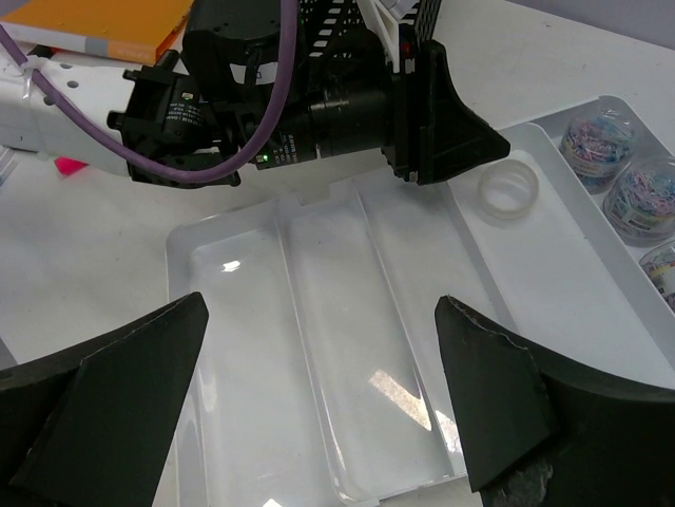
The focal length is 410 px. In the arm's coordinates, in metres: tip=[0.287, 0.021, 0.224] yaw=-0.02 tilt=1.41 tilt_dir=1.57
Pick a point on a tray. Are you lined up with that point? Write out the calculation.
Tray: pixel (317, 401)
Spot straight below the gripper: (366, 410)
Offset right in the image ~ -0.039 m
Offset up in the image ~ 0.007 m
Image right, in the arm's axes = (cos(yaw), sin(yaw)) = (cos(-0.02), sin(-0.02)) = (1.000, -0.020)
Image up, in the arm's axes = (-sin(yaw), cos(yaw)) = (0.020, 1.000)
Move = offset right * image right + offset up * image up = -0.039 * (1.000, -0.020) + 0.007 * (0.020, 1.000) = (-0.039, 0.008) m
Target = tip + move = (0.287, 0.021) + (-0.039, 0.008) = (0.248, 0.029) m
Distance to move = sqrt((-0.039)**2 + 0.008**2) = 0.040 m
Lined up (within 0.02 m)? 0.040 >= 0.02, so no
